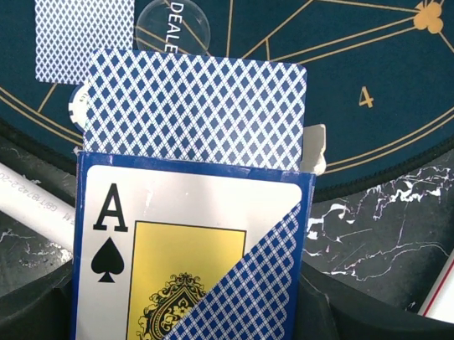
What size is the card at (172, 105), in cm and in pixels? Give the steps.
Physical span ≈ 6.1 cm
Edges: (90, 98), (303, 118)
Span in pixels = √((303 - 90)² + (118 - 98)²) = 214 px
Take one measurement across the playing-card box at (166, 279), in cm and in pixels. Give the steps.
Physical span ≈ 6.2 cm
Edges: (74, 275), (296, 287)
Span in pixels = √((296 - 74)² + (287 - 275)²) = 222 px
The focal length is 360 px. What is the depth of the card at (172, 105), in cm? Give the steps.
Distance from the camera = focal length × physical span / span in pixels = 360 × 6.1 / 214 = 10.3 cm
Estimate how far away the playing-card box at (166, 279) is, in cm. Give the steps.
Distance from the camera = focal length × physical span / span in pixels = 360 × 6.2 / 222 = 10.1 cm
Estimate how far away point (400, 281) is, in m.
0.27
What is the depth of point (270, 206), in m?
0.10
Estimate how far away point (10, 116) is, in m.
0.24
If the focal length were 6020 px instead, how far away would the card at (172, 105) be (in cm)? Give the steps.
Distance from the camera = focal length × physical span / span in pixels = 6020 × 6.1 / 214 = 171.6 cm
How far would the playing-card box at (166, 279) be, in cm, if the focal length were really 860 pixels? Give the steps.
Distance from the camera = focal length × physical span / span in pixels = 860 × 6.2 / 222 = 24.0 cm
